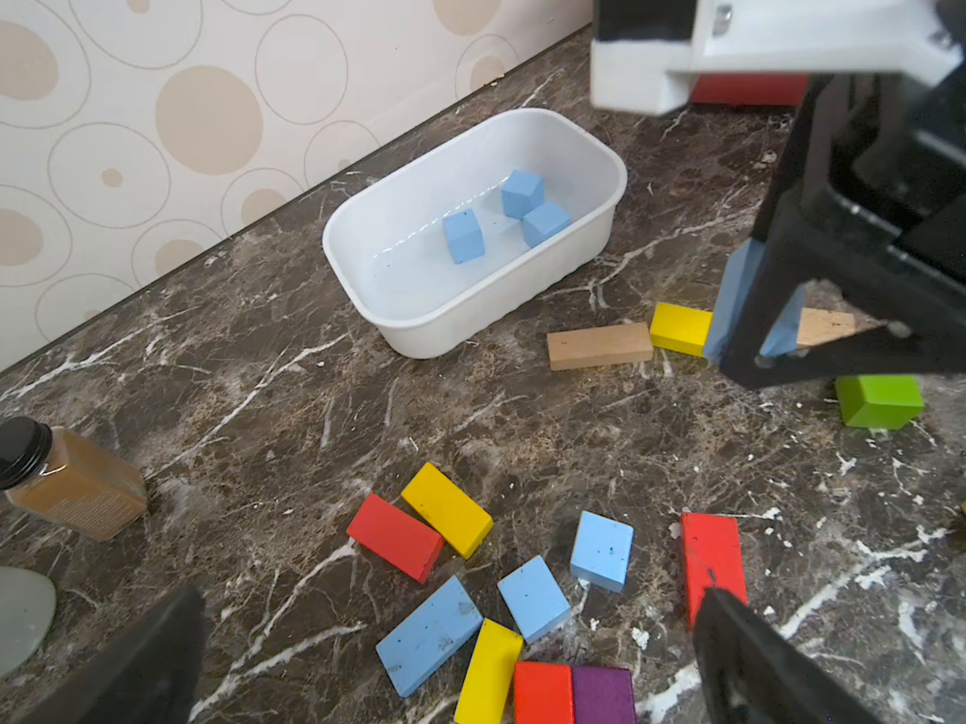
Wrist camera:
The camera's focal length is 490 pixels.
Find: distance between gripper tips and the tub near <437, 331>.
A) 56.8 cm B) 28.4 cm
B) 28.4 cm

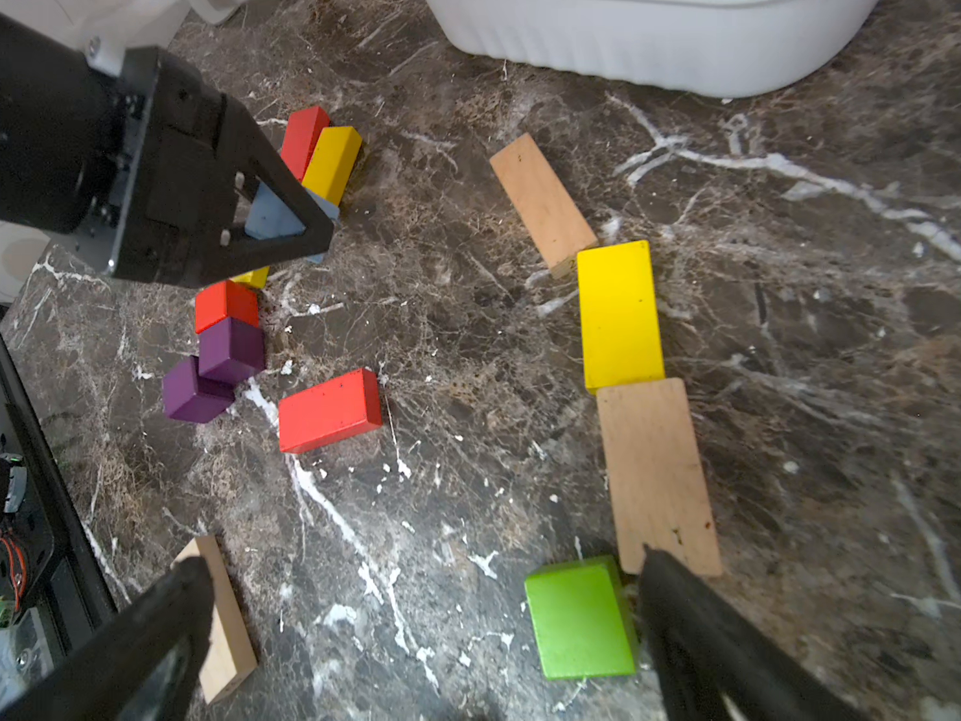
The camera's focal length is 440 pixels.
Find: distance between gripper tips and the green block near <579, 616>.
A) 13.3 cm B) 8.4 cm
B) 8.4 cm

